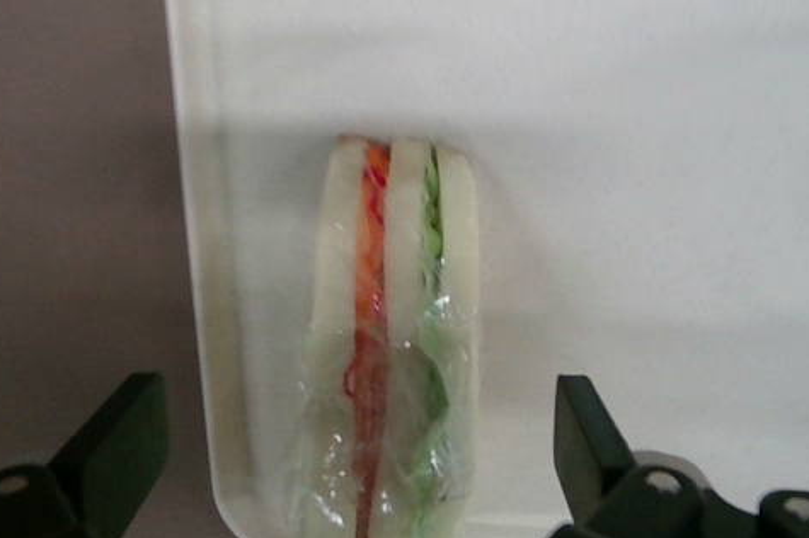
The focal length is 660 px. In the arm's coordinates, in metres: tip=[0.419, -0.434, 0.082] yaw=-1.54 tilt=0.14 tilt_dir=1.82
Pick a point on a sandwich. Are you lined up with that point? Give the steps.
Sandwich: at (394, 315)
Going straight down, the gripper lands at: (385, 335)
Error right in the image ≈ 0.002 m
Error up in the image ≈ 0.005 m
Image right, in the arm's axes = (cos(yaw), sin(yaw)) = (cos(-1.54), sin(-1.54)) = (0.031, -1.000)
Image up, in the arm's axes = (-sin(yaw), cos(yaw)) = (1.000, 0.031)
Move = error right × image right + error up × image up = 0.002 × (0.031, -1.000) + 0.005 × (1.000, 0.031) = (0.005, -0.002) m
Target = tip + move = (0.419, -0.434) + (0.005, -0.002) = (0.424, -0.436) m
Length of the move = √(0.005² + (-0.002)²) = 0.005 m
Lined up (within 0.02 m)? 0.005 < 0.02, so yes
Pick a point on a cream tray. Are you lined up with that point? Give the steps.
Cream tray: at (685, 62)
Going straight down, the gripper lands at: (385, 335)
Error right in the image ≈ 0.090 m
Error up in the image ≈ 0.075 m
Image right, in the arm's axes = (cos(yaw), sin(yaw)) = (cos(-1.54), sin(-1.54)) = (0.031, -1.000)
Image up, in the arm's axes = (-sin(yaw), cos(yaw)) = (1.000, 0.031)
Move = error right × image right + error up × image up = 0.090 × (0.031, -1.000) + 0.075 × (1.000, 0.031) = (0.078, -0.088) m
Target = tip + move = (0.419, -0.434) + (0.078, -0.088) = (0.497, -0.522) m
Length of the move = √(0.078² + (-0.088)²) = 0.118 m
Lined up (within 0.02 m)? 0.118 ≥ 0.02, so no
